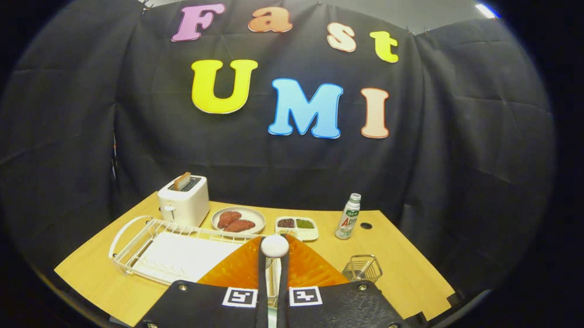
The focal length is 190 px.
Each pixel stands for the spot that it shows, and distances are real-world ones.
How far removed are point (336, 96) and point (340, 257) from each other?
2.677 feet

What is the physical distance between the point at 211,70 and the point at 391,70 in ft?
3.36

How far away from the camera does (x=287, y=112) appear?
0.87 metres

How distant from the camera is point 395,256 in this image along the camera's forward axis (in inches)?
19.82

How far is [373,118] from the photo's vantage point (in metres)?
0.95

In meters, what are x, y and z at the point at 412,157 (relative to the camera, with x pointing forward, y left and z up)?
(0.991, -0.721, 0.041)

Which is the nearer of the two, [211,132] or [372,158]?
[211,132]

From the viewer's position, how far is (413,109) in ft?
3.17

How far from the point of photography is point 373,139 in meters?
0.97

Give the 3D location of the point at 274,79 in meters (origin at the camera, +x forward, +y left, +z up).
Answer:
(0.830, 0.079, 0.457)

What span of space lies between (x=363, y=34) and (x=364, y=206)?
1.20 meters

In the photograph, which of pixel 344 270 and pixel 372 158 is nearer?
pixel 344 270

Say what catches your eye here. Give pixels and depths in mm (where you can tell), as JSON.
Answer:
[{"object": "small divided tray", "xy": [296, 227], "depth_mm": 655}, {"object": "white spoon", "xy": [274, 245]}, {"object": "orange ribbed plate", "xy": [242, 271]}, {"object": "white wire dish rack", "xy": [130, 239]}, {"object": "small wire basket", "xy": [363, 268]}, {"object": "bottle", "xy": [348, 216], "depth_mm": 594}]

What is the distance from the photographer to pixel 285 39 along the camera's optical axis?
80.2 centimetres

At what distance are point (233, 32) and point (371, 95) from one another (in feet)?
2.73

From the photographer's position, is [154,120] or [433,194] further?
[433,194]

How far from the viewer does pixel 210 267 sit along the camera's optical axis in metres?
0.39

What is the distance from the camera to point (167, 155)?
0.78m
